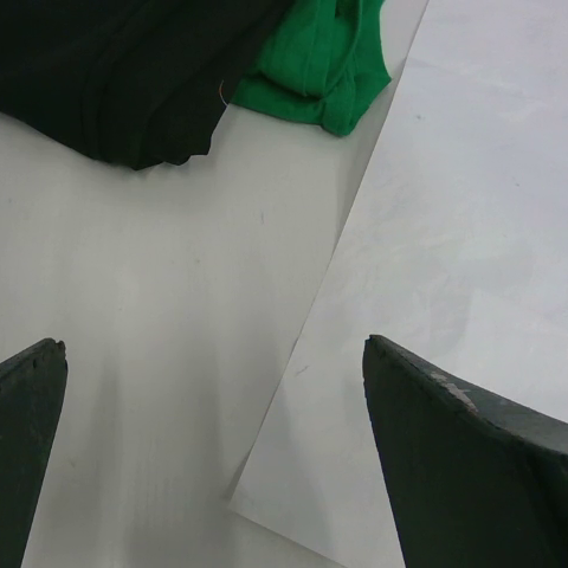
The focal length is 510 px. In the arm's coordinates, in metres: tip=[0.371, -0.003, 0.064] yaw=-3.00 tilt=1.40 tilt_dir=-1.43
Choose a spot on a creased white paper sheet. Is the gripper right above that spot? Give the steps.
Creased white paper sheet: at (523, 260)
Spot straight below the gripper: (212, 400)
Offset right in the image ≈ 0.138 m
Offset up in the image ≈ 0.063 m
Image right, in the arm's axes = (cos(yaw), sin(yaw)) = (cos(-3.00), sin(-3.00)) = (-0.990, -0.141)
Image up, in the arm's axes = (-sin(yaw), cos(yaw)) = (0.141, -0.990)
Move = offset right × image right + offset up × image up = 0.138 × (-0.990, -0.141) + 0.063 × (0.141, -0.990) = (-0.128, -0.082) m
New position = tip + move = (0.371, -0.003) + (-0.128, -0.082) = (0.243, -0.085) m
Distance to move = √((-0.128)² + (-0.082)²) = 0.152 m
Lined up (within 0.02 m)? 0.152 ≥ 0.02, so no
